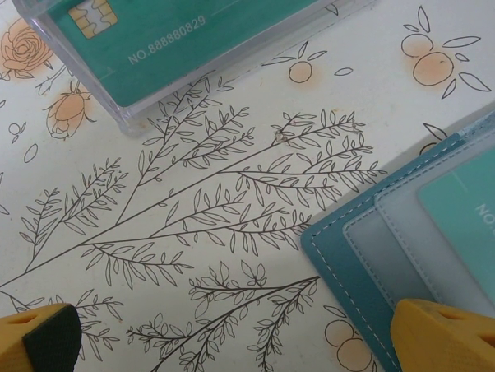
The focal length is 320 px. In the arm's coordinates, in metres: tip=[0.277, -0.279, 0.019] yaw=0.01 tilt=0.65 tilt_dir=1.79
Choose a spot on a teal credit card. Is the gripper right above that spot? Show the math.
Teal credit card: at (459, 199)
Spot straight below the gripper: (241, 311)
Gap right in the picture: about 0.066 m
Gap up in the picture: about 0.033 m
Picture right, in the arm's axes = (cos(yaw), sin(yaw)) = (cos(0.01), sin(0.01)) = (1.000, 0.010)
Picture up, in the arm's axes = (-sin(yaw), cos(yaw)) = (-0.010, 1.000)
Move = gap right * picture right + gap up * picture up = 0.066 * (1.000, 0.010) + 0.033 * (-0.010, 1.000) = (0.066, 0.034) m
New position = tip + move = (0.277, -0.279) + (0.066, 0.034) = (0.343, -0.245) m
Distance to move = sqrt(0.066^2 + 0.034^2) = 0.074 m
Lined up (within 0.02 m)? 0.074 >= 0.02, so no
